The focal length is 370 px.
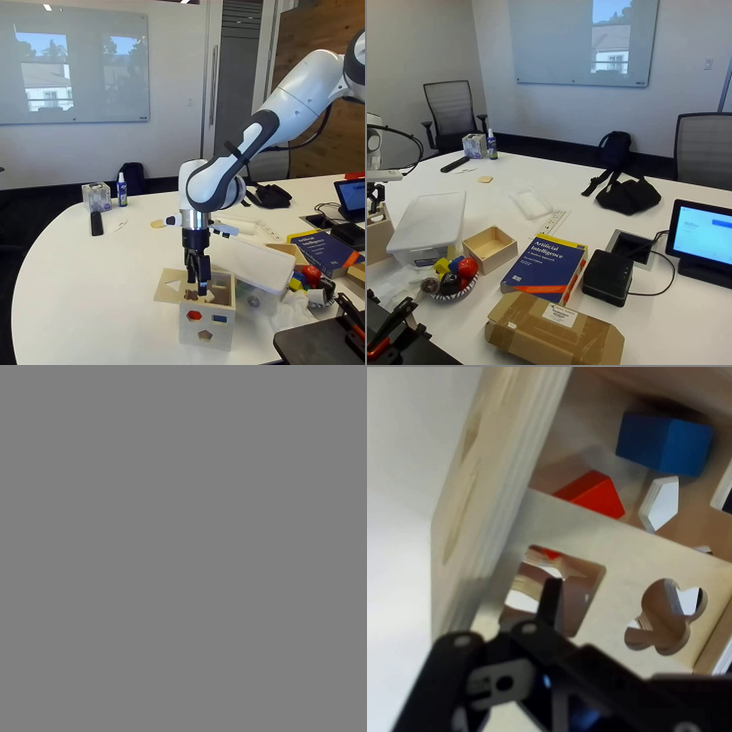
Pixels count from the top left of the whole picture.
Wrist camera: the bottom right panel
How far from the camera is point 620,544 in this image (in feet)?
0.52

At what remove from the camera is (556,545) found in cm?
15.0

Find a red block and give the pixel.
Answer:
(595, 494)

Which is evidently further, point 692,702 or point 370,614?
point 370,614

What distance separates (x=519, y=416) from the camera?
12.4 centimetres

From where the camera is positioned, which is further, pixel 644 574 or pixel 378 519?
pixel 378 519

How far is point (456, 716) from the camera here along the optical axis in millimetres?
85

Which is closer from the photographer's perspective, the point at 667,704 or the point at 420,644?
the point at 667,704

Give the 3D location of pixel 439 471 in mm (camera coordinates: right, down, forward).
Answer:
(-70, -51, 252)

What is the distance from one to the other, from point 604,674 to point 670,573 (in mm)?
93

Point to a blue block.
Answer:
(663,443)

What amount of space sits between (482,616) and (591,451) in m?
0.16

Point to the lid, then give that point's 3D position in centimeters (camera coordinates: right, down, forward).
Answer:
[615,591], at (2.9, 1.8, 16.3)

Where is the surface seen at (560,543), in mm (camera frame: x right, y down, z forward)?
(5, -3, 150)

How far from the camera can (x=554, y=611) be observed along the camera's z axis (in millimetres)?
129

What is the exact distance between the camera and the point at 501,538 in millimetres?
133

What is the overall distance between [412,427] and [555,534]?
0.14 meters

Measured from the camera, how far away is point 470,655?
10.3 cm

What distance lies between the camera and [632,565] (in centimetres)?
16.1

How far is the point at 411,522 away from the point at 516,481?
0.15m
